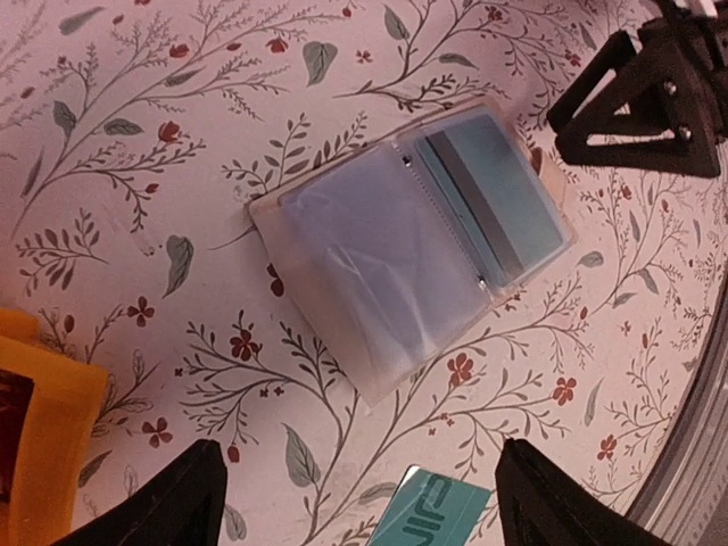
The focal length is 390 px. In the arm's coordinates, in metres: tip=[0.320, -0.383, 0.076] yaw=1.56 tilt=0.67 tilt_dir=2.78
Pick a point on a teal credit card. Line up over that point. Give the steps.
Teal credit card: pixel (433, 511)
Spot straight below the gripper: (318, 412)
Gap right in the image ≈ 0.058 m
Gap up in the image ≈ -0.057 m
Image right, in the arm's axes = (cos(yaw), sin(yaw)) = (cos(1.56), sin(1.56)) = (0.011, 1.000)
Image up, in the arm's axes = (-sin(yaw), cos(yaw)) = (-1.000, 0.011)
Move = gap right · image right + gap up · image up = 0.058 · (0.011, 1.000) + (-0.057) · (-1.000, 0.011) = (0.058, 0.057) m
Target = tip + move = (0.320, -0.383) + (0.058, 0.057) = (0.378, -0.326) m
Length of the move = √(0.058² + 0.057²) = 0.081 m
Lined up already (within 0.02 m)? 0.081 ≥ 0.02, so no
